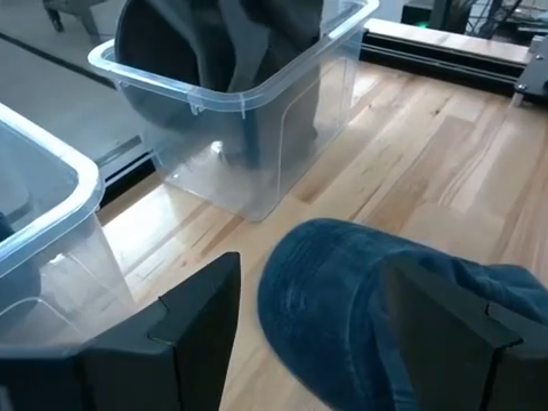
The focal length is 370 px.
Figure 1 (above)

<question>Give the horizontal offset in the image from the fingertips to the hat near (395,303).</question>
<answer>Right: 19 mm</answer>
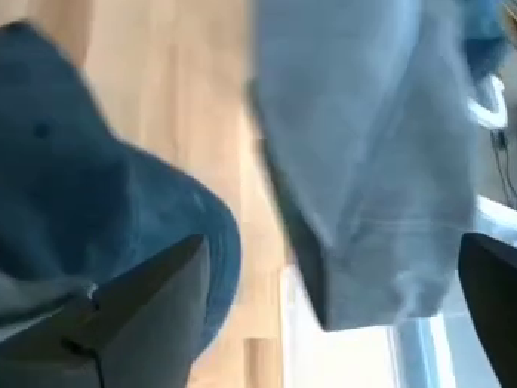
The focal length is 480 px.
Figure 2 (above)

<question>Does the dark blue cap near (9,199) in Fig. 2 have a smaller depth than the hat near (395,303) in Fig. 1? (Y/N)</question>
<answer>N</answer>
